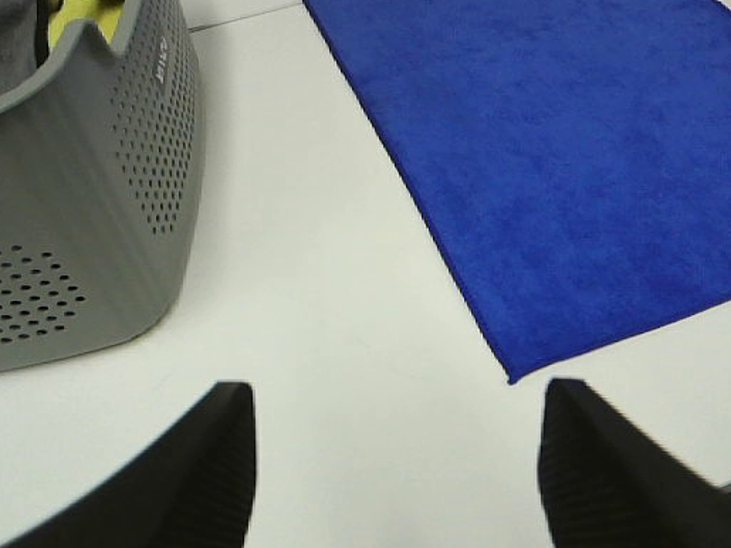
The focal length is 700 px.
Judging from the image, how far is the towel at (584, 119) from the spot at (392, 511)? In inches, please.
About 13.1 in.
Judging from the image, how far is the spot at (677, 213) from the spot at (615, 364)? In inches, please.
About 5.1 in.
Judging from the image, how far is the spot at (541, 68) from the spot at (410, 250)? In inches, please.
About 8.7 in.
Judging from the image, how far is the spot at (41, 205) from the spot at (396, 185)? In inches, please.
About 9.9 in.
